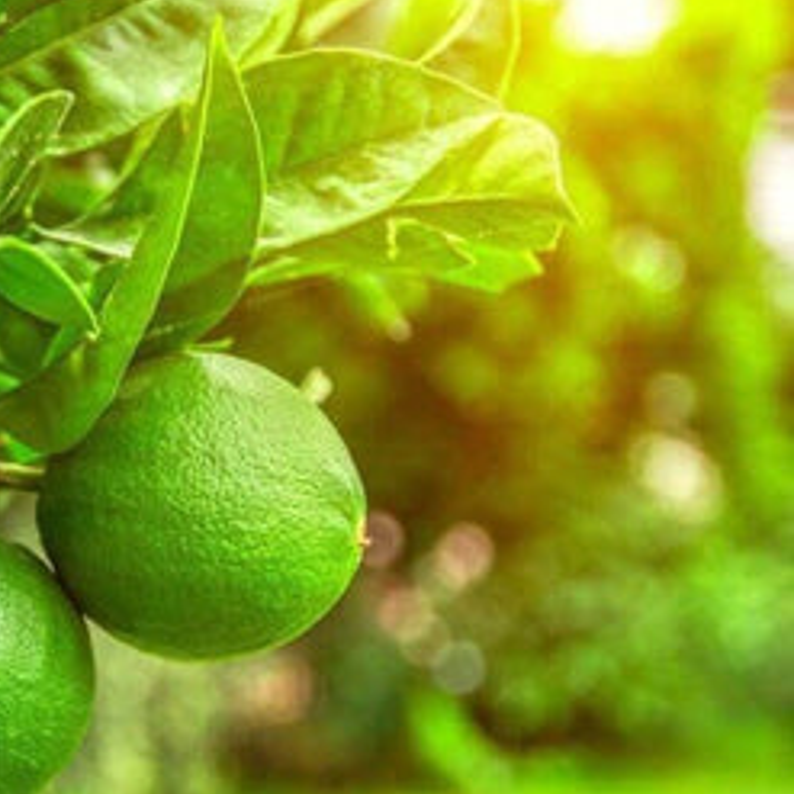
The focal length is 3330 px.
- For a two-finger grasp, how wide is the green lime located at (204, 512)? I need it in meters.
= 0.055
